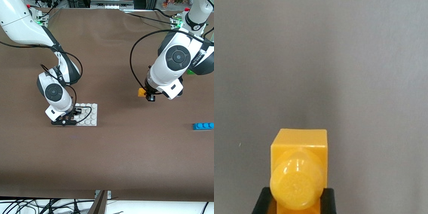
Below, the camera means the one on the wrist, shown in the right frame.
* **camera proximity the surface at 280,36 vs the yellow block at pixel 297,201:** the yellow block at pixel 297,201
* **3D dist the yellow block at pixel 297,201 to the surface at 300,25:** 27.2 centimetres
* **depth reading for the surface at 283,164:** 14.0 centimetres
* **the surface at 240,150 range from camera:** 41.5 centimetres
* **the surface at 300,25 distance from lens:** 36.5 centimetres
